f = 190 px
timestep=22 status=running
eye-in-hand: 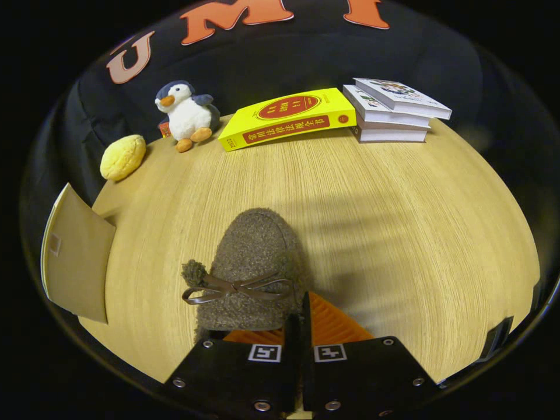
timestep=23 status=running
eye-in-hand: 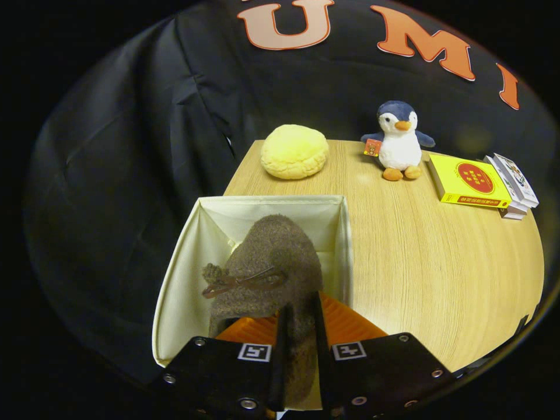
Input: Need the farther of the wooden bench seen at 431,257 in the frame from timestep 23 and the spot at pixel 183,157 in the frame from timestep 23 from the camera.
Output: The spot at pixel 183,157 in the frame from timestep 23.
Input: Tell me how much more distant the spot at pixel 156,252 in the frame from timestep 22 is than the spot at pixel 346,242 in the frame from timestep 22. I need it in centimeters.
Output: 5.5cm.
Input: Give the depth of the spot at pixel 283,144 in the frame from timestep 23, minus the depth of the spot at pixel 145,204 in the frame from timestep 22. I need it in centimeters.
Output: 8.1cm.
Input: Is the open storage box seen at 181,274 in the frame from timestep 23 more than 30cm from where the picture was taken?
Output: No.
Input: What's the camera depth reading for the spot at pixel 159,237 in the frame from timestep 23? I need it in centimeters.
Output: 65.7cm.
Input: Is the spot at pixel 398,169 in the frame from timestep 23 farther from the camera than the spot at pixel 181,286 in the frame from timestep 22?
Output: Yes.
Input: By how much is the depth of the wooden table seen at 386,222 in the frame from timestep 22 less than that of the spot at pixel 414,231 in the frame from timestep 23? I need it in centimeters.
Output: 13.1cm.
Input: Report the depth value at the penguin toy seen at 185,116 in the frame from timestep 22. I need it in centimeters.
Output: 36.6cm.
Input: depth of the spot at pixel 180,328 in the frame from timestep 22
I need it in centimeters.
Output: 17.1cm.
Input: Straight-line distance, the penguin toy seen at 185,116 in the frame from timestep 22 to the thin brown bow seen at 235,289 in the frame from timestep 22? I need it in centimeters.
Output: 45.2cm.
